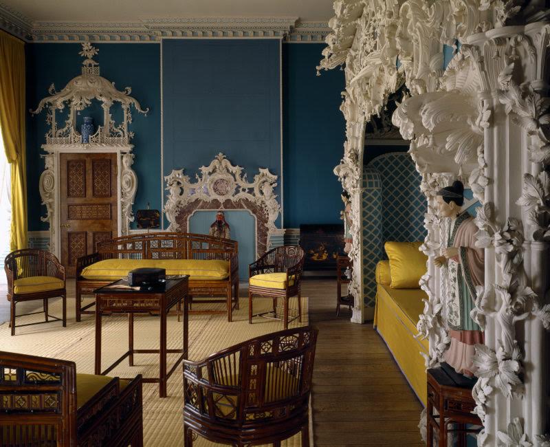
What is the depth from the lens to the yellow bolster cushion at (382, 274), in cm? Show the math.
Opposite edges: (382, 260), (384, 285)
Real size across the line of sight ~ 30.1 cm
Size in pixels = sqrt((384 - 382)**2 + (285 - 260)**2) = 25 px
Focal length ~ 450 px
Distance = focal length * real size / size in pixels = 450 * 30.1 / 25 = 541.8 cm
